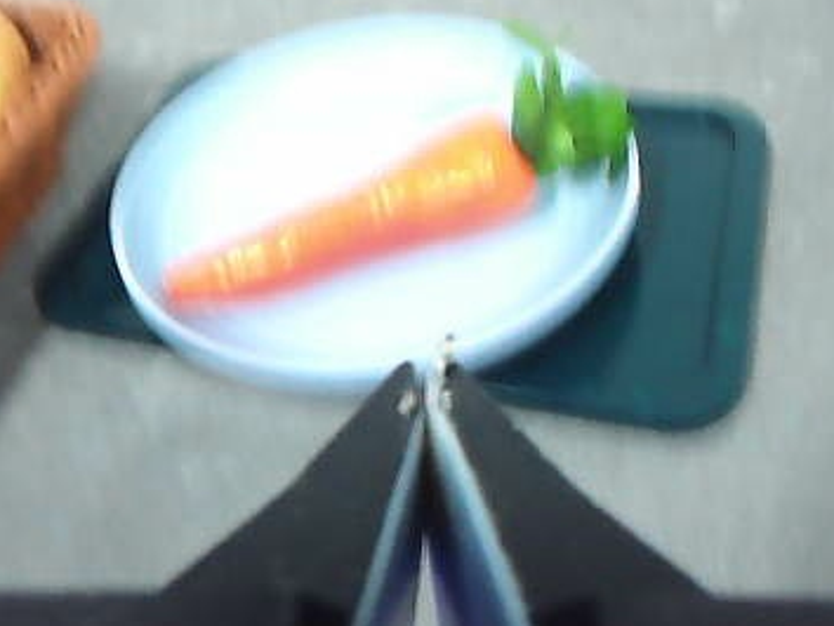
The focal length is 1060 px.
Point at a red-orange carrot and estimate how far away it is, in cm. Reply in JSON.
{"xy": [467, 182], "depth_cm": 38.0}
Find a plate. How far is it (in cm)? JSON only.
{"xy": [321, 107], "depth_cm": 46.1}
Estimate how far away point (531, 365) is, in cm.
35.8
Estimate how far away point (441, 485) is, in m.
0.110
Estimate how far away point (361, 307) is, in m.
0.383
